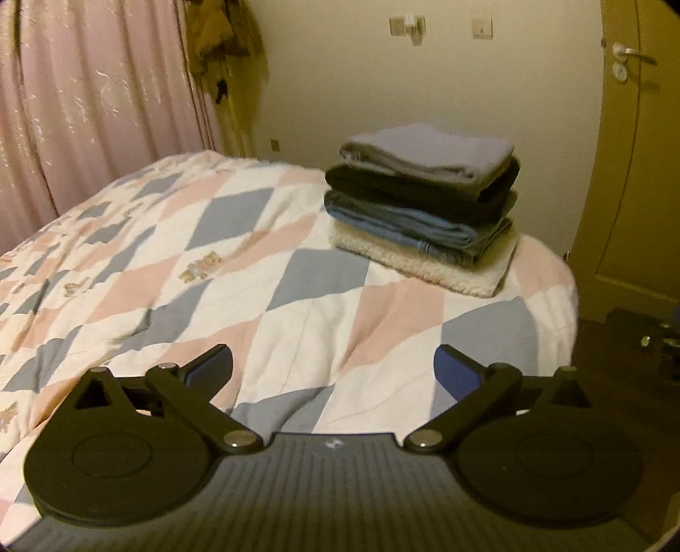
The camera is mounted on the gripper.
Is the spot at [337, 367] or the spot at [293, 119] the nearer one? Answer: the spot at [337, 367]
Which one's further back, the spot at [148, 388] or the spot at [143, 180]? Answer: the spot at [143, 180]
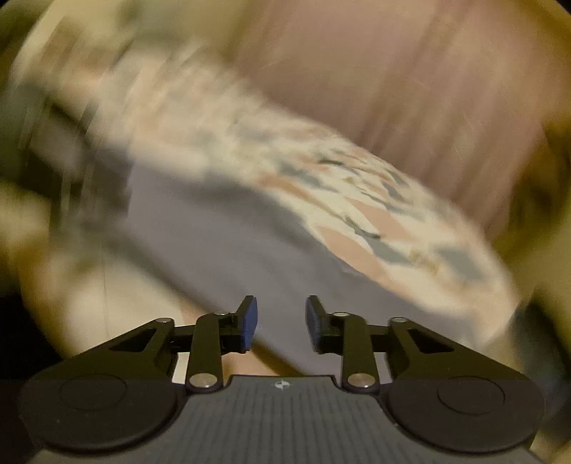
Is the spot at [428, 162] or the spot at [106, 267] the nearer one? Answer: the spot at [106, 267]
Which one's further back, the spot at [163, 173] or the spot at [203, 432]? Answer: the spot at [163, 173]
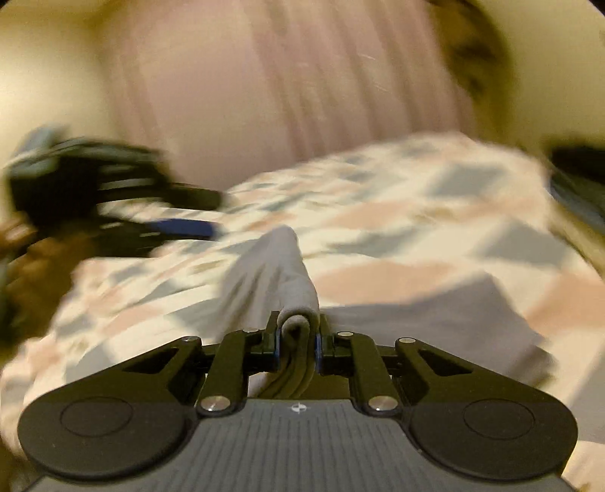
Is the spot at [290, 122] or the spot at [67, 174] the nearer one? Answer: the spot at [67, 174]
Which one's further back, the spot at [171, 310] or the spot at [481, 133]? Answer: the spot at [481, 133]
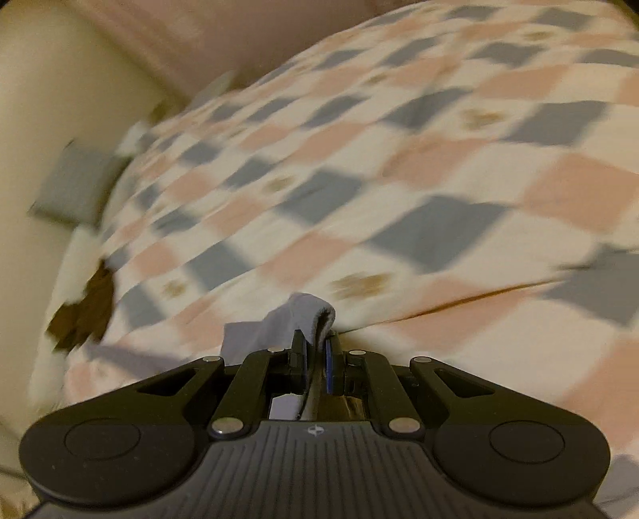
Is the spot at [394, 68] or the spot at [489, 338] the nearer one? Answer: the spot at [489, 338]
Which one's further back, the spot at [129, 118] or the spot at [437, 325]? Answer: the spot at [129, 118]
